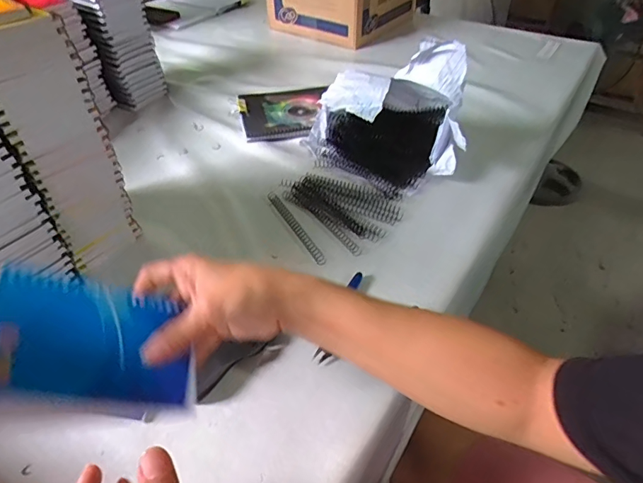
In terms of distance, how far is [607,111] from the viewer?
2.456m

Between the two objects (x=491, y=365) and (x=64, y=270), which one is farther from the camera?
(x=64, y=270)

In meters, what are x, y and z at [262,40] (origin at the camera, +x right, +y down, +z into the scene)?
(-0.144, -0.492, 1.105)

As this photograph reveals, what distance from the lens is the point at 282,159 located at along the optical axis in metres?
0.700

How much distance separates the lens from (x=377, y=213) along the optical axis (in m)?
0.601

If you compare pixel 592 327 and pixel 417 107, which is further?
pixel 592 327

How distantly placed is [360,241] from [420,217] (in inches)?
4.43

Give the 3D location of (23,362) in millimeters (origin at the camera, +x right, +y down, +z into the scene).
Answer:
(-183, 75, 278)

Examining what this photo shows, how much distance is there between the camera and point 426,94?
65.6 centimetres

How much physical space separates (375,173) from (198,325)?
417 mm

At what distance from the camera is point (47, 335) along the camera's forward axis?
290 millimetres

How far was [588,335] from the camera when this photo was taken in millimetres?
1573

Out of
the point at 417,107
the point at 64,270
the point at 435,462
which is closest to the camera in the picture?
the point at 64,270

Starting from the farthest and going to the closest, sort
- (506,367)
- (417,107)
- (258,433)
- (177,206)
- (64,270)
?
(417,107) → (177,206) → (64,270) → (258,433) → (506,367)

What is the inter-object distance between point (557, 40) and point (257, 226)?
34.81 inches

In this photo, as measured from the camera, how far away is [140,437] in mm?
389

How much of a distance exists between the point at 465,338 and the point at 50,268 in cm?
42.7

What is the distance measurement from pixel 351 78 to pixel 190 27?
0.697 meters

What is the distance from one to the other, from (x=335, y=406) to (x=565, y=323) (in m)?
1.391

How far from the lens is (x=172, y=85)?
90.6cm

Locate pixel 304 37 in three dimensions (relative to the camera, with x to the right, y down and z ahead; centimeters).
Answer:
(-4.0, -48.4, 107.1)

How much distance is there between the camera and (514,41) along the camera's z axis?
3.478ft

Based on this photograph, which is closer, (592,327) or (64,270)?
(64,270)
